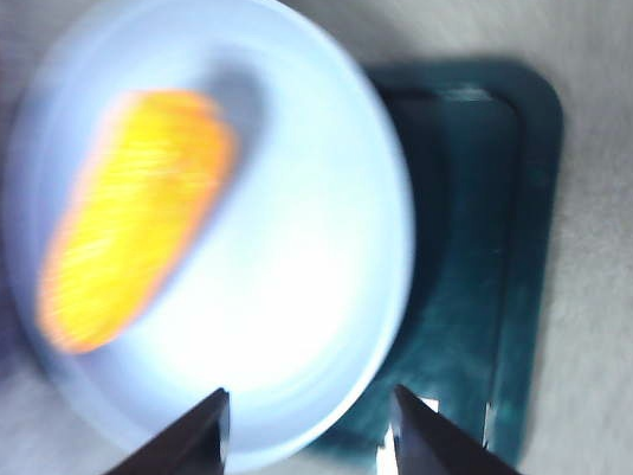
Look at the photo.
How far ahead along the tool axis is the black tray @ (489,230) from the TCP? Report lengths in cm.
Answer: Around 8.2 centimetres to go.
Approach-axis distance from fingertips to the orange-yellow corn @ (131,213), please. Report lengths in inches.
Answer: 4.0 inches or so.
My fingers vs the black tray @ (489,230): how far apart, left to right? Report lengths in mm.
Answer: Just about 64 millimetres to the right.
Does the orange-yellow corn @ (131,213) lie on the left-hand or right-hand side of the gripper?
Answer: Confirmed: left.
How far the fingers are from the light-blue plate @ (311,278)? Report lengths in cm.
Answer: 10.5 centimetres from the fingertips.
